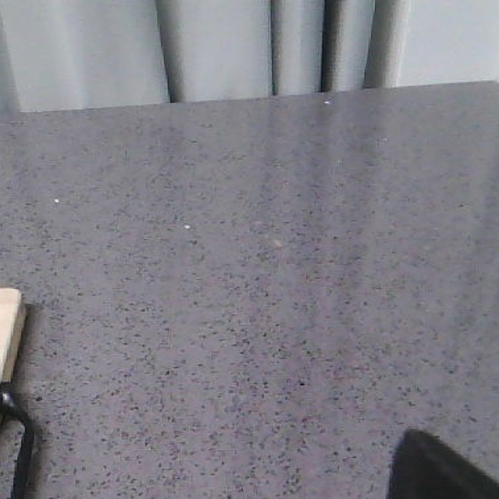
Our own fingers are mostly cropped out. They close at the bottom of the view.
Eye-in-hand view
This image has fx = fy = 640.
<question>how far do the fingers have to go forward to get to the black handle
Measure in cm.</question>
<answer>approx. 20.2 centimetres</answer>
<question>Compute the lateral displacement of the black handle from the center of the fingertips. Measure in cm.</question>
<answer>left: 10.0 centimetres</answer>
